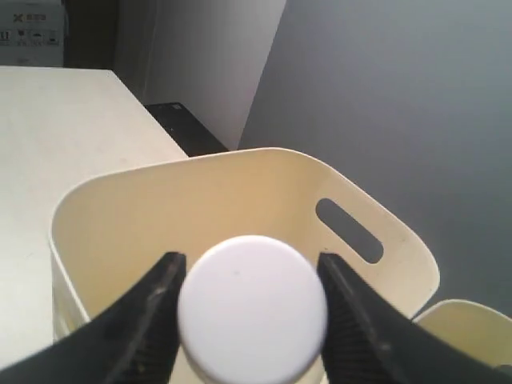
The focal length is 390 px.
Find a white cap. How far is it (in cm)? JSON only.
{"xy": [253, 304], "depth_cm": 8.6}
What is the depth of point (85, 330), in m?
0.070
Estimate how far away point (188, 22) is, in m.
1.273
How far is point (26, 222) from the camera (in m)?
0.397
